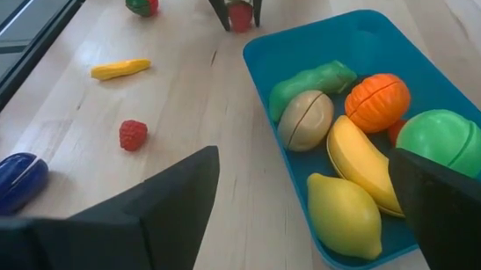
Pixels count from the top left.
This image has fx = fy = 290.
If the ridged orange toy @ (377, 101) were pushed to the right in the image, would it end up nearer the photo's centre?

no

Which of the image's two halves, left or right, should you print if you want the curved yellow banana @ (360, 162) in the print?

right

